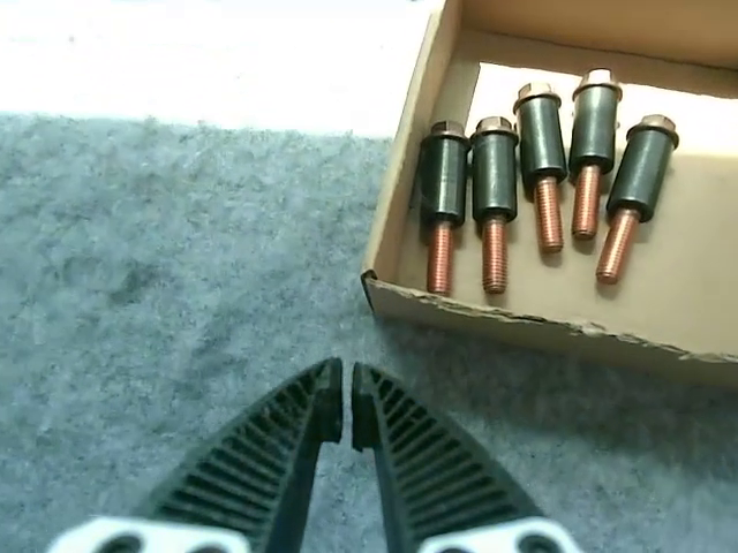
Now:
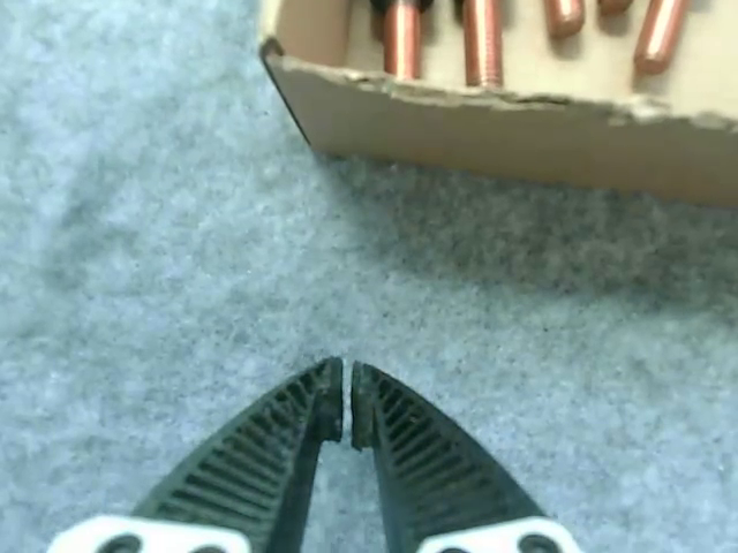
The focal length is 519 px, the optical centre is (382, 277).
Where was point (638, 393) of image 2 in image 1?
[599, 510]
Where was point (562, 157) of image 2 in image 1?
[544, 340]
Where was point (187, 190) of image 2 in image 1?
[285, 334]
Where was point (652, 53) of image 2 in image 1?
[607, 272]
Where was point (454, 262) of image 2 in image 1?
[469, 402]
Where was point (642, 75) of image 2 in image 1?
[602, 284]
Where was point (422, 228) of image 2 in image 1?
[447, 375]
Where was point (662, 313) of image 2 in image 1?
[618, 452]
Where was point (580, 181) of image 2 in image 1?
[559, 352]
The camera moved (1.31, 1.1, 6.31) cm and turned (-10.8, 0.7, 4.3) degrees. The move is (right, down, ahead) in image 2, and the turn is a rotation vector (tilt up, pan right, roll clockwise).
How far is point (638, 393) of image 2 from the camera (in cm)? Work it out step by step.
Match in image 1: (599, 510)
Lens distortion: small
With the camera's turn undone = (599, 510) rotated by (10.8, -0.7, -4.3) degrees = (591, 385)
Parallax in x = 591 - 638 = -47 px
Pixels from centre = 591 - 382 = 209 px
Depth = (focal length * move right - pixels from centre * move ahead) / parallax = (519 * 1.31 - 209 * 6.31) / (-47) = (679.89 - 1318.79) / (-47) = -638.9 / (-47) = 13.6 cm
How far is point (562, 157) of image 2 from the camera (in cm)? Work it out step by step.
Match in image 1: (544, 340)
Lens distortion: small
With the camera's turn undone = (544, 340) rotated by (10.8, -0.7, -4.3) degrees = (537, 230)
Parallax in y = 230 - 157 = 73 px
Pixels from centre = 230 - 277 = -47 px
Depth = (focal length * move down - pixels from centre * move ahead) / parallax = (519 * 1.1 - (-47) * 6.31) / 73 = (570.9 - (-296.57)) / 73 = 867.47 / 73 = 11.9 cm
